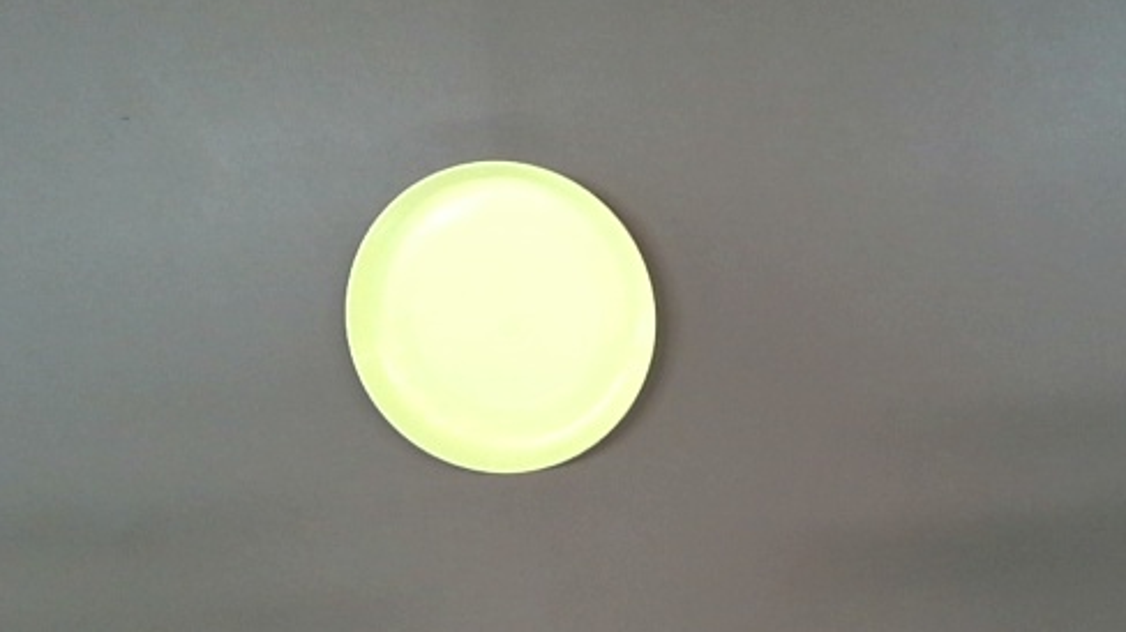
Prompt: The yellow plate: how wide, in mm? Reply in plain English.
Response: Maybe 185 millimetres.

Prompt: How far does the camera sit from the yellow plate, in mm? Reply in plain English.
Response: About 545 millimetres from the camera.

